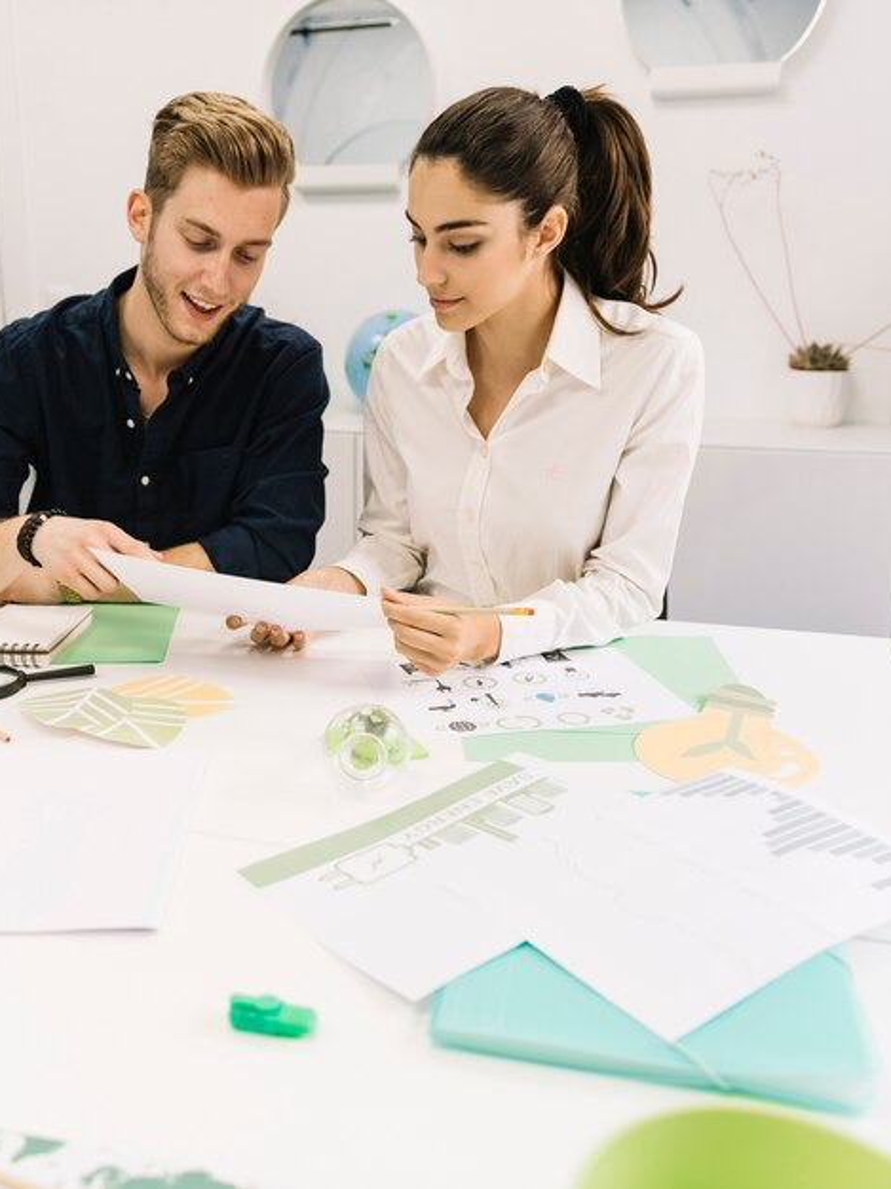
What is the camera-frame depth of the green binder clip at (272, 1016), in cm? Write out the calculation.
Opposite edges: (228, 1011), (316, 1022)
Real size across the view ≈ 5.5 cm
Size in pixels = √((316 - 228)² + (1022 - 1011)²) = 89 px
Focal length ≈ 1070 px
Distance = focal length · real size / size in pixels = 1070 · 5.5 / 89 = 66.1 cm
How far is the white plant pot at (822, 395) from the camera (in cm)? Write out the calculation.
Opposite edges: (787, 396), (849, 396)
Real size across the view ≈ 14.7 cm
Size in pixels = 849 - 787 = 62 px
Distance = focal length · real size / size in pixels = 1070 · 14.7 / 62 = 253.7 cm
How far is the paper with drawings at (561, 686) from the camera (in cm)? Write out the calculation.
Opposite edges: (398, 712), (669, 690)
Real size across the view ≈ 29.9 cm
Size in pixels = √((669 - 398)² + (712 - 690)²) = 272 px
Distance = focal length · real size / size in pixels = 1070 · 29.9 / 272 = 117.6 cm
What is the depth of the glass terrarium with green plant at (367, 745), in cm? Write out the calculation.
Opposite edges: (323, 745), (412, 745)
Real size across the view ≈ 8.3 cm
Size in pixels = 412 - 323 = 89 px
Distance = focal length · real size / size in pixels = 1070 · 8.3 / 89 = 99.8 cm
